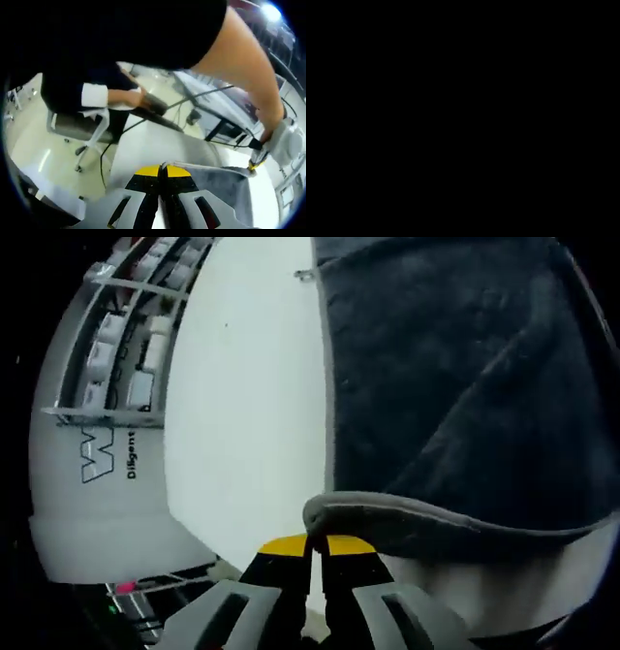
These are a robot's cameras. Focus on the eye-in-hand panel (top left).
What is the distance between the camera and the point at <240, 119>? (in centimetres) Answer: Around 22.5 centimetres.
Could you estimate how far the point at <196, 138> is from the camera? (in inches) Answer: 11.2 inches, roughly.
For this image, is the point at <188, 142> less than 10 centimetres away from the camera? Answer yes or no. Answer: No.
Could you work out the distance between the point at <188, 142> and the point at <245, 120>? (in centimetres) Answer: 20.5 centimetres
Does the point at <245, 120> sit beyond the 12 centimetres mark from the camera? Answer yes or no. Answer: Yes.
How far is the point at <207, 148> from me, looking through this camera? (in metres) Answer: Maybe 0.273 metres.
